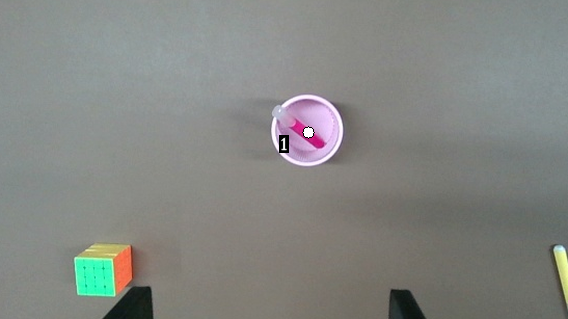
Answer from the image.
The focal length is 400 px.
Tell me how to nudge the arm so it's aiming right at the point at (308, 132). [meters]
right 0.028; up 0.067
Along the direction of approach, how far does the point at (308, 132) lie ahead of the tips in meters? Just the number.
0.394
